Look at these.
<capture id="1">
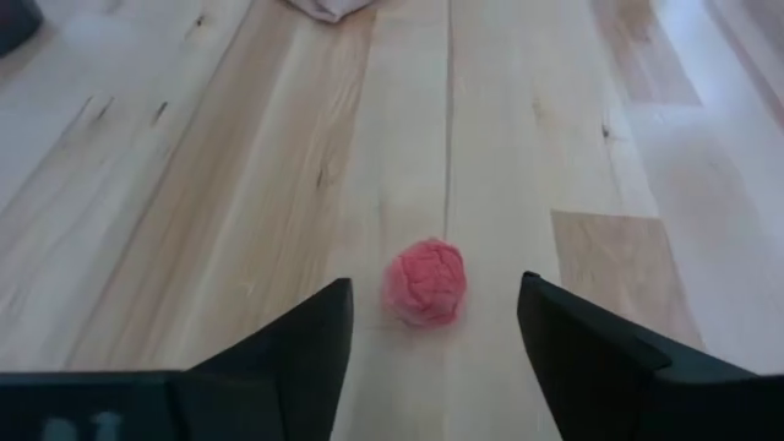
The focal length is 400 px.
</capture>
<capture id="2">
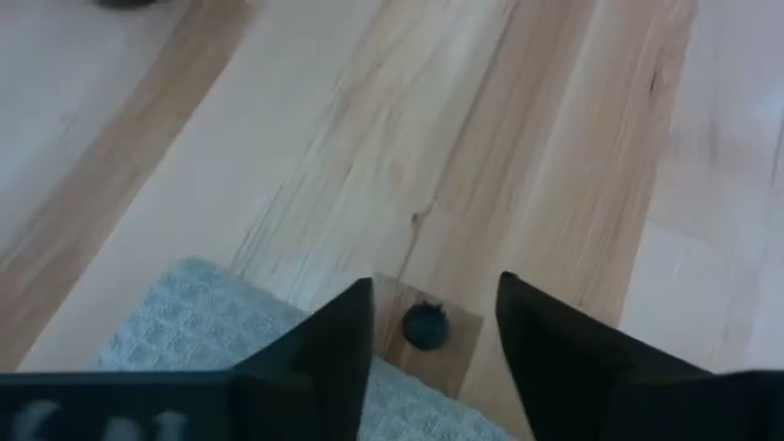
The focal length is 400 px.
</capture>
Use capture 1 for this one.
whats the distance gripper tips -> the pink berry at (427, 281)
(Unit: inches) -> 0.7
